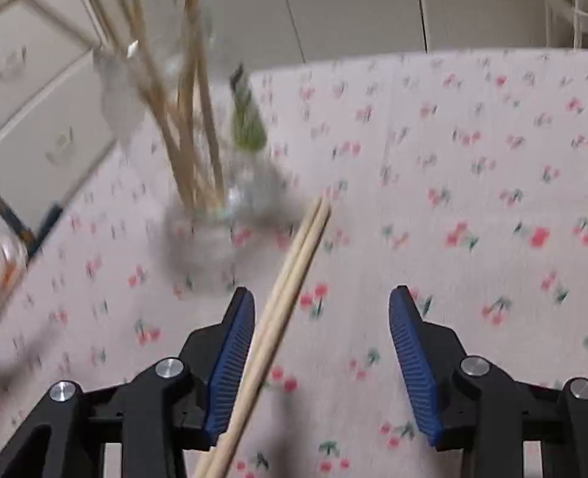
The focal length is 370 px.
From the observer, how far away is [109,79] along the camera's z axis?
0.155 m

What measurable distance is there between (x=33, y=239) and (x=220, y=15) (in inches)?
32.81

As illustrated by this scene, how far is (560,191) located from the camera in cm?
16.1

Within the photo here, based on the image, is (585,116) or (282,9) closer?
(585,116)

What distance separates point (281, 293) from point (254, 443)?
0.072m

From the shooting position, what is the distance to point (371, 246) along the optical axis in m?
0.180

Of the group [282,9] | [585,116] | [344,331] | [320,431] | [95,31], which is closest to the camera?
[320,431]

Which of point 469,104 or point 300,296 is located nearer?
point 300,296

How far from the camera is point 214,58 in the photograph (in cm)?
16.4

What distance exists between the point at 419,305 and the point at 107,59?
0.187 m

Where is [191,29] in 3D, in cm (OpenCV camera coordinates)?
(-5.2, -9.9, 15.4)

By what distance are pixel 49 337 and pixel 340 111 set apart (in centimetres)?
26.2

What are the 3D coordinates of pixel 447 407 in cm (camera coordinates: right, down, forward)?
(3.2, 3.7, 7.0)

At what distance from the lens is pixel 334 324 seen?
15.9 cm

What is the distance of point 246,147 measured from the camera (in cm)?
19.6

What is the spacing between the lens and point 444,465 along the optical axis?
0.106 meters

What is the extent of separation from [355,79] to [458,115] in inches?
4.08

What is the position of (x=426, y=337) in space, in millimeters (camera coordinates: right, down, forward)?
(34, 26, 89)

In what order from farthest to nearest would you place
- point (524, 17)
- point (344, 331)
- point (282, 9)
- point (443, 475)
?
point (282, 9), point (524, 17), point (344, 331), point (443, 475)

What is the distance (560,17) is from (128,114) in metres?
0.972

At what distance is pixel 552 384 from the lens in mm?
108

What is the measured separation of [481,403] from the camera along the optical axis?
0.064 meters

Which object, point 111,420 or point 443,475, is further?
point 443,475
